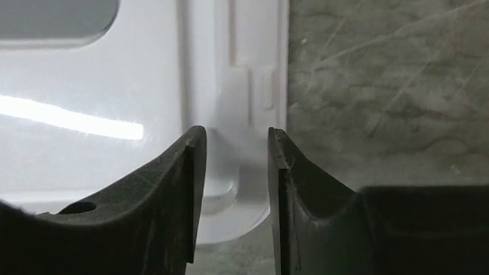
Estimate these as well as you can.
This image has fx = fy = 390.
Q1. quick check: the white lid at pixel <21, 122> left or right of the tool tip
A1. Left.

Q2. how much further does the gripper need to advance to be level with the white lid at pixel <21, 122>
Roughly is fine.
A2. 1 cm.

